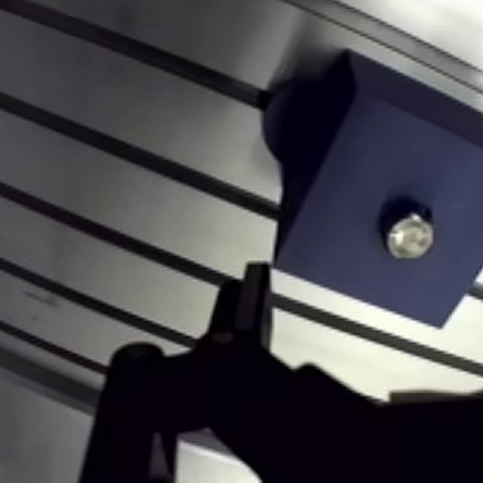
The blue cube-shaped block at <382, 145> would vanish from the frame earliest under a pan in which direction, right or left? left
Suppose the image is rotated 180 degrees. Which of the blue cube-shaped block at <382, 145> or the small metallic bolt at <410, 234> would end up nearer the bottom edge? the blue cube-shaped block
